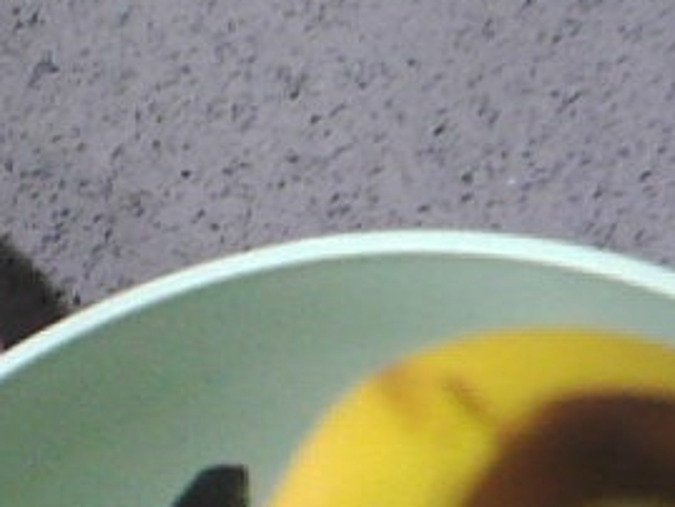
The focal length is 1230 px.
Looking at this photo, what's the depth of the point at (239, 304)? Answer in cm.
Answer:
around 18.3 centimetres
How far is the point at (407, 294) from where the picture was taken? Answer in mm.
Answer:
around 178 millimetres
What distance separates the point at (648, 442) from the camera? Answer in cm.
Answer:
around 7.3 centimetres
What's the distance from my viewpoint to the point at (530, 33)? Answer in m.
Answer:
around 0.311 metres
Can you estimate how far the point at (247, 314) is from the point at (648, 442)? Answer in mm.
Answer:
around 116 millimetres
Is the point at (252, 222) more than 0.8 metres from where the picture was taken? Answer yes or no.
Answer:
no
